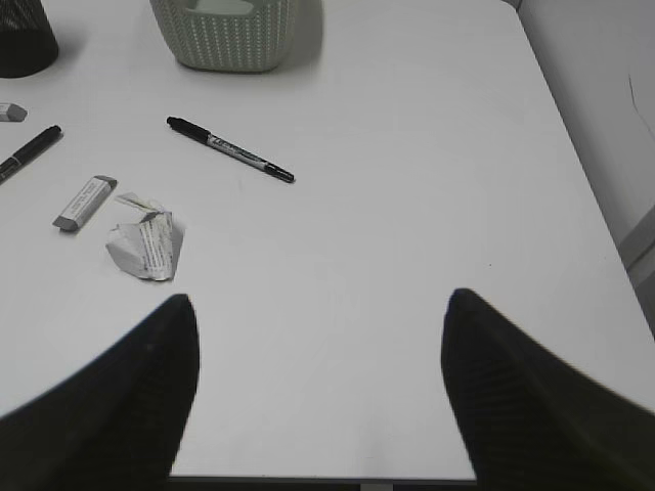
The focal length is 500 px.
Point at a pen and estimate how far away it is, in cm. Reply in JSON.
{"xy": [230, 149], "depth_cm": 46.0}
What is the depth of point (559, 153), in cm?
49.1
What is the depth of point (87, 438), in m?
0.067
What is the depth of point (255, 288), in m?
0.380
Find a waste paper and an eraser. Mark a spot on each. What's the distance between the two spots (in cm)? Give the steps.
Waste paper: at (147, 247), depth ≈ 38.0 cm
Eraser: at (83, 201), depth ≈ 40.9 cm
Offset in the image plane ≈ 7.2 cm
Depth offset = 40.9 - 38.0 = 2.9 cm
Distance = √(offset in the image plane² + depth offset²) = √(7.2² + 2.9²) = 7.8 cm
